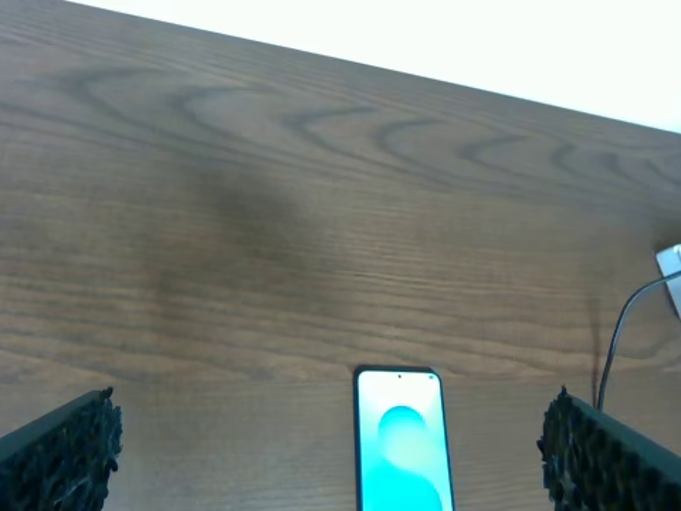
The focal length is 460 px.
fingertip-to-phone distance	28.9 cm.
